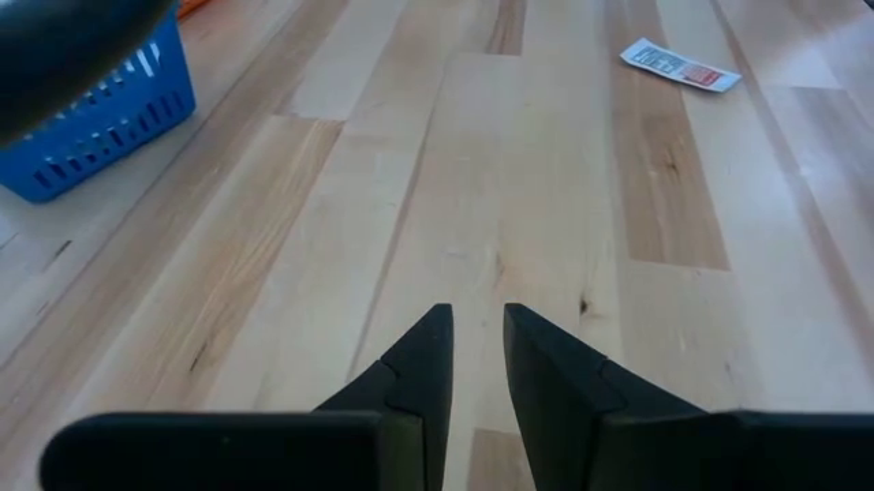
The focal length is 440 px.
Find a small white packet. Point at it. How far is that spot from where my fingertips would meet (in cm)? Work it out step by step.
Where the fingertips would meet: at (481, 327), depth ≈ 11.0 cm
Small white packet: at (645, 55), depth ≈ 27.5 cm
Forward = object depth - fingertip depth = 27.5 - 11.0 = 16.5 cm
Right of the fingertips ≈ 11.9 cm
Down from the fingertips ≈ -14.1 cm
Total distance = √(forward² + right² + down²) = √(16.5² + 11.9² + (-14.1)²) = 24.8 cm
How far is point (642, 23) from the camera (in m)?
0.305
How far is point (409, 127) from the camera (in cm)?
23.9
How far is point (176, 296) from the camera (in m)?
0.175
